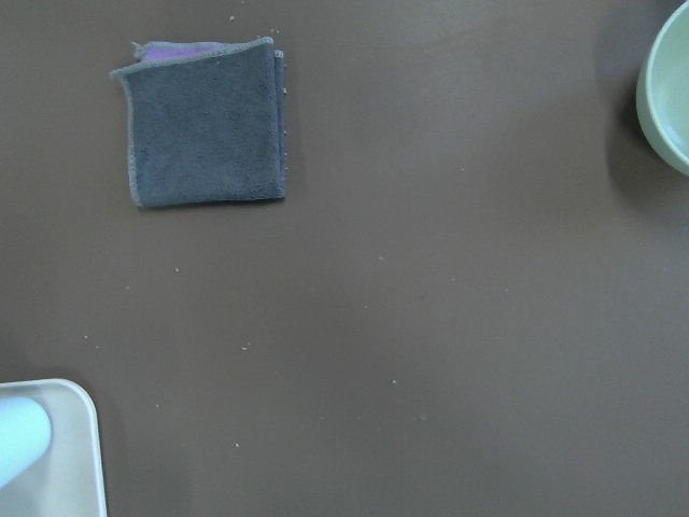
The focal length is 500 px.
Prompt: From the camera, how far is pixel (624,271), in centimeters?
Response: 36.9 cm

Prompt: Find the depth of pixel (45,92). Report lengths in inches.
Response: 16.5 in

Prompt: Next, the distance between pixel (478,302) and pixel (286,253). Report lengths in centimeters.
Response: 15.3 cm

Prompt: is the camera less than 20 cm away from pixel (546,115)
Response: Nope

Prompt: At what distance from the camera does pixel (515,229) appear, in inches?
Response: 14.9 in

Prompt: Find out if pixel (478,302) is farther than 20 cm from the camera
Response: Yep

